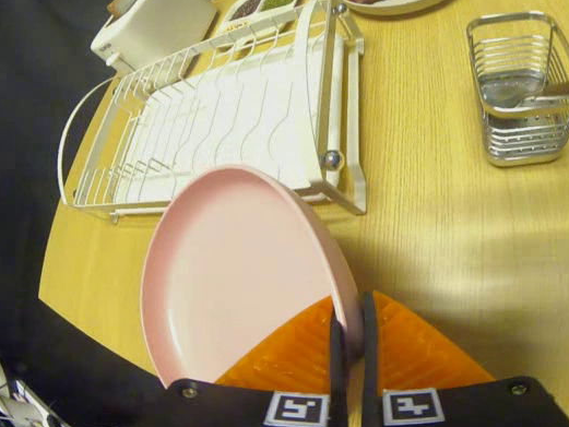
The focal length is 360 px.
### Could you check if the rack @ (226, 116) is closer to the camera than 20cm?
no

